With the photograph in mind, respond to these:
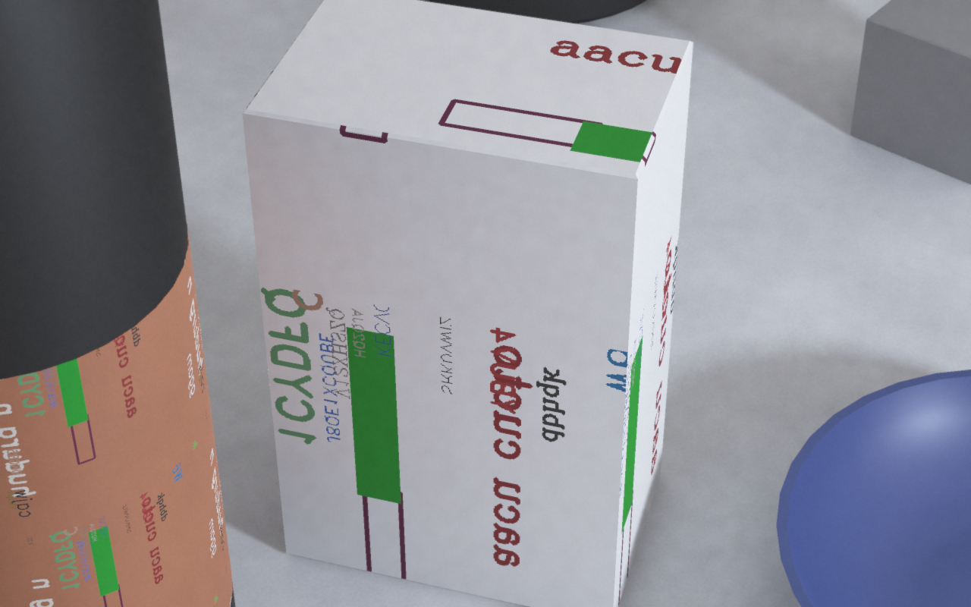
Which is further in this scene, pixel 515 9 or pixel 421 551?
pixel 515 9

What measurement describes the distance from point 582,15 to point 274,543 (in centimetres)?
31.4

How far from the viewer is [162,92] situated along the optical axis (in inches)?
15.78

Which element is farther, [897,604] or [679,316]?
[679,316]

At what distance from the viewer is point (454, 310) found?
49.1 centimetres

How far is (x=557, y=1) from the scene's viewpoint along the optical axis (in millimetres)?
793

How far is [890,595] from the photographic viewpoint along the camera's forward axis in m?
0.552

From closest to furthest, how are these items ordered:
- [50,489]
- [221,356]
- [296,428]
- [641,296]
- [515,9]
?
[50,489], [641,296], [296,428], [221,356], [515,9]

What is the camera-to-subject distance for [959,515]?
57.6 cm

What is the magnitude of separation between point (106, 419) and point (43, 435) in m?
0.014

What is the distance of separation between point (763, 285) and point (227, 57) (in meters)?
0.254

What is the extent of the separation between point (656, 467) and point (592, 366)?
0.102 meters

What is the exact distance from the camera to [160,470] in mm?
440

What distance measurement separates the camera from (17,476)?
0.416 metres

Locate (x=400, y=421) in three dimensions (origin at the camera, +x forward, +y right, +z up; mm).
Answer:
(522, -23, -32)

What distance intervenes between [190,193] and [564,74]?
0.869 feet

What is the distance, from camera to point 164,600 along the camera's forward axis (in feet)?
1.516

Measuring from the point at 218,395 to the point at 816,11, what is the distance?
13.15 inches

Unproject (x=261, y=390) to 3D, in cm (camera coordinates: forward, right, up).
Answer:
(62.8, -7.4, -2.9)

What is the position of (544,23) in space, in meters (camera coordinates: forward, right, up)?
(0.502, 0.015, 0.074)

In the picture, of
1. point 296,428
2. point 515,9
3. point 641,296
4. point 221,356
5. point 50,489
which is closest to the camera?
point 50,489

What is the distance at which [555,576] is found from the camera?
54.2 centimetres

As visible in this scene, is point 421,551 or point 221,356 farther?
point 221,356
